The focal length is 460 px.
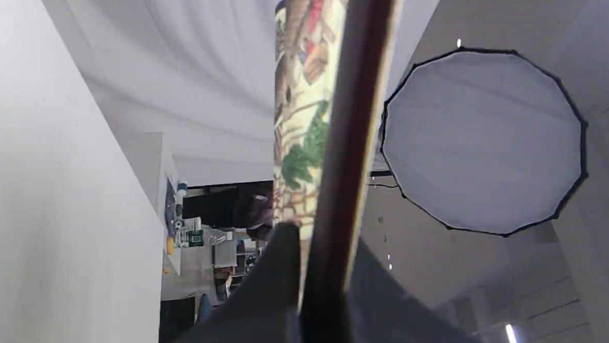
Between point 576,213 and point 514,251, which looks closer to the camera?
point 576,213

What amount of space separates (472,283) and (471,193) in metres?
3.060

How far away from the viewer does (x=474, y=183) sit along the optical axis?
2.049 metres

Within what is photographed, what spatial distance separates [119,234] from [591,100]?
395.9 centimetres

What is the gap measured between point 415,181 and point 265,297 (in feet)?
6.602

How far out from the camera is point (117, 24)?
124.8cm

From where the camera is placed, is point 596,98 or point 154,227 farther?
point 596,98

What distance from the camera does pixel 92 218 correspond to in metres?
0.436

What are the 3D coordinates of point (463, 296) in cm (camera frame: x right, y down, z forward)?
(164.2, 128.4, 488.9)

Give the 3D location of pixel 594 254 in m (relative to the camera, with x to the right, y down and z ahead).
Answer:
(2.204, 0.628, 3.598)

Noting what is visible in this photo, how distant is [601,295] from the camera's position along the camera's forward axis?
355.0cm

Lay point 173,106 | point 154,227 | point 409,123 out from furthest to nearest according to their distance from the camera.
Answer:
point 409,123
point 173,106
point 154,227

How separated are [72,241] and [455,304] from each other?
16.762 ft

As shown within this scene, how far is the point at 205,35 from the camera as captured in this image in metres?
1.331

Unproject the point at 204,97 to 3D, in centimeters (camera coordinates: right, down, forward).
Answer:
(-31.8, -23.5, 146.8)

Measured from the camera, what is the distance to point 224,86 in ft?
4.800

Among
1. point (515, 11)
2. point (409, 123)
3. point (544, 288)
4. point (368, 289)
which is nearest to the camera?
point (368, 289)

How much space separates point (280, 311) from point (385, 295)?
2.0 centimetres

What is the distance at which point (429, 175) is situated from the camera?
79.33 inches

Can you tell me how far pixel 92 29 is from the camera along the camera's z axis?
4.083 ft

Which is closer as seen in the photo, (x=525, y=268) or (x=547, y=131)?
(x=547, y=131)

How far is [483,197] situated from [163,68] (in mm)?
1482

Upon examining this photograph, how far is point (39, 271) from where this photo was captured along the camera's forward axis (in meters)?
0.323
